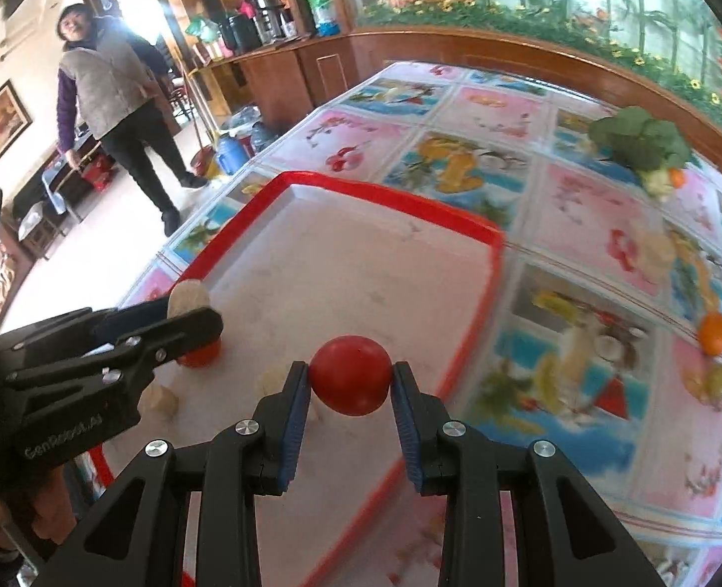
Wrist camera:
What distance separates the red round fruit seen at [350, 375] from the camera?
[a] 10.6 cm [b] 20.1 cm
Answer: a
Please verify whether the lens is less than 200 cm from the bystander seen at [115, 107].
[a] No [b] Yes
Answer: b
how far away is point [471, 42] from the camera in this shot
[a] 52.3 cm [b] 77.4 cm
Answer: b
Of point [452, 294] and point [532, 345], which sits deeper in the scene?
[a] point [532, 345] [b] point [452, 294]
Answer: b
Can you tell me whether point [303, 294] or point [276, 537] is closer to the camera?
[a] point [303, 294] [b] point [276, 537]
Answer: b
